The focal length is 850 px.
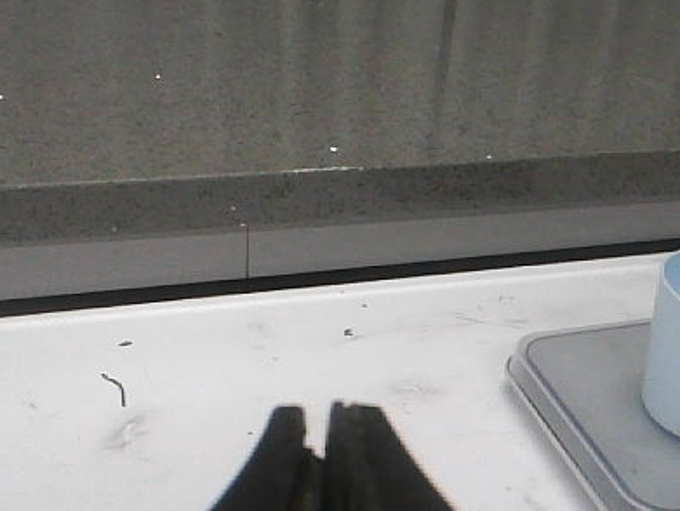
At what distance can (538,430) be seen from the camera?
50.0 cm

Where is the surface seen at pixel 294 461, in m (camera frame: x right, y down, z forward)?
(-0.006, 0.026, 0.106)

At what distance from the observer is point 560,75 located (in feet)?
2.51

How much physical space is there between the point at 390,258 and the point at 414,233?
26mm

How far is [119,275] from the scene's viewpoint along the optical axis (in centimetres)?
58.4

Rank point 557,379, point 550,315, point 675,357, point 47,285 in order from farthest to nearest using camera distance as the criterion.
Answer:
point 550,315 → point 47,285 → point 557,379 → point 675,357

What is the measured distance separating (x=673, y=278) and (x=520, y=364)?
103 mm

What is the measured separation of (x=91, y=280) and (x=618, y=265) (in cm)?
39.7

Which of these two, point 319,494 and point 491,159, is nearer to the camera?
point 319,494

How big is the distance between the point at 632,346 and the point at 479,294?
0.14 meters

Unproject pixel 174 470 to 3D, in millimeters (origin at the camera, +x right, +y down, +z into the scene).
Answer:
(-89, 116, 458)

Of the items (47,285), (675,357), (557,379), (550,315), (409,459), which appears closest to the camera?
(409,459)

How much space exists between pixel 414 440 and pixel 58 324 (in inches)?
9.83

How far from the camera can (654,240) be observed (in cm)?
69.0

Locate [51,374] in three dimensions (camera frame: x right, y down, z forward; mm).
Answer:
(-176, 73, 520)

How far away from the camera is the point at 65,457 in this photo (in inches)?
18.14

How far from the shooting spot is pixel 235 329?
0.57 m

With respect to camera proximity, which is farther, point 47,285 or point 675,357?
point 47,285

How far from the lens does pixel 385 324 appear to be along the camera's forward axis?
0.58 m

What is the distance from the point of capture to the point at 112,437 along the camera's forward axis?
0.48 m

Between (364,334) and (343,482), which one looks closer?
(343,482)

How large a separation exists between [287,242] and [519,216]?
176 millimetres

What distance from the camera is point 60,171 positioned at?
54.7 cm
